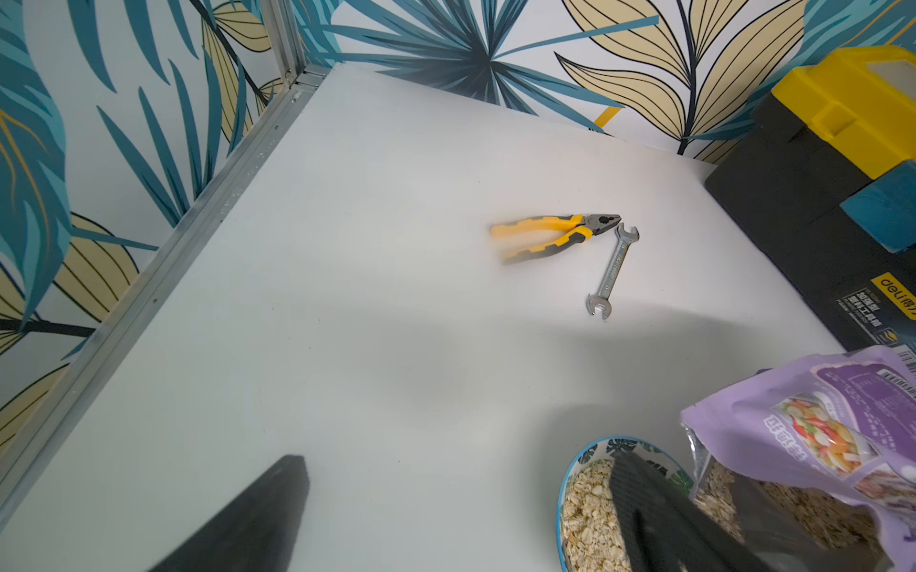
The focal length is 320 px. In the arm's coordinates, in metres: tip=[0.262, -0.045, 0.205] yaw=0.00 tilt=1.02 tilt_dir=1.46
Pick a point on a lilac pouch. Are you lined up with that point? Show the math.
Lilac pouch: at (816, 423)
Spot straight below the gripper: (413, 479)
Error right in the image ≈ 0.198 m
Error up in the image ≈ 0.021 m
Image right, in the arm's axes = (cos(yaw), sin(yaw)) = (cos(0.00), sin(0.00)) = (1.000, 0.000)
Image up, in the arm's axes = (-sin(yaw), cos(yaw)) = (0.000, 1.000)
Move = error right · image right + error up · image up = 0.198 · (1.000, 0.000) + 0.021 · (0.000, 1.000) = (0.198, 0.021) m
New position = tip + move = (0.262, -0.045) + (0.198, 0.021) = (0.460, -0.024) m
Length of the move = √(0.198² + 0.021²) = 0.199 m
Lined up (within 0.02 m)? 0.199 ≥ 0.02, so no
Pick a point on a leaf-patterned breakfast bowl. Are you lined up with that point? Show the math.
Leaf-patterned breakfast bowl: at (606, 447)
Spot straight below the gripper: (413, 479)
Error right in the image ≈ 0.144 m
Error up in the image ≈ 0.020 m
Image right, in the arm's axes = (cos(yaw), sin(yaw)) = (cos(0.00), sin(0.00)) = (1.000, 0.000)
Image up, in the arm's axes = (-sin(yaw), cos(yaw)) = (0.000, 1.000)
Move = error right · image right + error up · image up = 0.144 · (1.000, 0.000) + 0.020 · (0.000, 1.000) = (0.144, 0.020) m
New position = tip + move = (0.262, -0.045) + (0.144, 0.020) = (0.406, -0.025) m
Length of the move = √(0.144² + 0.020²) = 0.145 m
Lined up (within 0.02 m)? 0.145 ≥ 0.02, so no
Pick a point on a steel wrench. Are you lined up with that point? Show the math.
Steel wrench: at (628, 237)
Spot straight below the gripper: (413, 479)
Error right in the image ≈ 0.258 m
Error up in the image ≈ 0.257 m
Image right, in the arm's axes = (cos(yaw), sin(yaw)) = (cos(0.00), sin(0.00)) = (1.000, 0.000)
Image up, in the arm's axes = (-sin(yaw), cos(yaw)) = (0.000, 1.000)
Move = error right · image right + error up · image up = 0.258 · (1.000, 0.000) + 0.257 · (0.000, 1.000) = (0.258, 0.257) m
New position = tip + move = (0.262, -0.045) + (0.258, 0.257) = (0.520, 0.212) m
Length of the move = √(0.258² + 0.257²) = 0.364 m
Lined up (within 0.02 m)? 0.364 ≥ 0.02, so no
